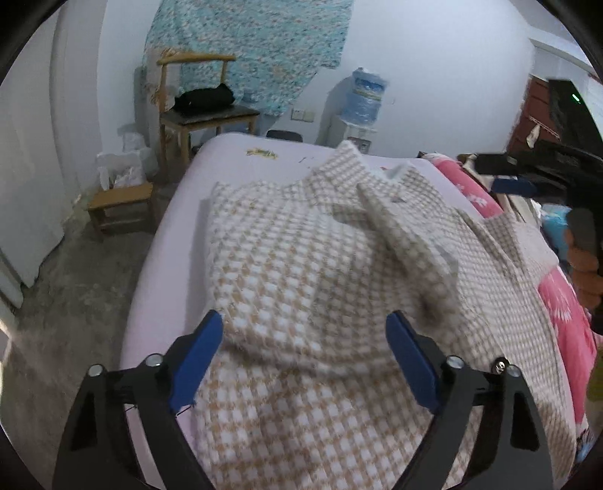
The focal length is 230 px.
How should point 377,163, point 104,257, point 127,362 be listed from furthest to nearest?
1. point 104,257
2. point 377,163
3. point 127,362

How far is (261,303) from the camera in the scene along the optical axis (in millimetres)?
142

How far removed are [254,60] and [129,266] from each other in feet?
4.516

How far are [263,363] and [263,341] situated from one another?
2.2cm

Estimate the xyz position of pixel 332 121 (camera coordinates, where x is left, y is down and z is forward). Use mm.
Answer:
(-225, -954, 1476)

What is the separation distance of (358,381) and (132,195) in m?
0.923

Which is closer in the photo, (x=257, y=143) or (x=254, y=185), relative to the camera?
(x=254, y=185)

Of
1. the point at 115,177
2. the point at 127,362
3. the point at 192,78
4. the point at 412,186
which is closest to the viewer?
the point at 127,362

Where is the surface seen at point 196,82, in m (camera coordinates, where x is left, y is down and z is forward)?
(0.672, -1.092, 1.066)

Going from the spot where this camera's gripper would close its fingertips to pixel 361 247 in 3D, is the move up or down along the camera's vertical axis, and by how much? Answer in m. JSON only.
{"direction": "up", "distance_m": 0.040}

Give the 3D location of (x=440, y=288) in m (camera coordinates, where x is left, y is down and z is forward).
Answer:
(-0.109, 0.027, 0.157)

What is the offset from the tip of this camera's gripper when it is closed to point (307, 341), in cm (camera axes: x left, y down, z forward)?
(-0.4, 2.2, 1.1)

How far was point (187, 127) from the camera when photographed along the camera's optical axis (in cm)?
71.8

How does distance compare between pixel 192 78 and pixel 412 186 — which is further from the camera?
pixel 192 78

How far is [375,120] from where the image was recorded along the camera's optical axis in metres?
1.395

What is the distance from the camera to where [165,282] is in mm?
176

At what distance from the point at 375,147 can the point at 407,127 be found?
0.328m

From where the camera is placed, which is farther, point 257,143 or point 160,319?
point 257,143

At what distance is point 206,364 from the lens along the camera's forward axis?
87 mm

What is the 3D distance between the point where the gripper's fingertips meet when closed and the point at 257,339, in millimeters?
32

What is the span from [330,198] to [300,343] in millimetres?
192

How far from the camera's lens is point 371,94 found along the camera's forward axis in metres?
1.189

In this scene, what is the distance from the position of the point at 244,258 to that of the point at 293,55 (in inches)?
62.16

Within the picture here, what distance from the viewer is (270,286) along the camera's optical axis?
0.495ft

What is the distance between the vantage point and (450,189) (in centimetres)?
44.7

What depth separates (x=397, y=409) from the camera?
0.131 m

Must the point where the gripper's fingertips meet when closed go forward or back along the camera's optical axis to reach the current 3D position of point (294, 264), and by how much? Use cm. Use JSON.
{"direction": "forward", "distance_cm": 4.4}
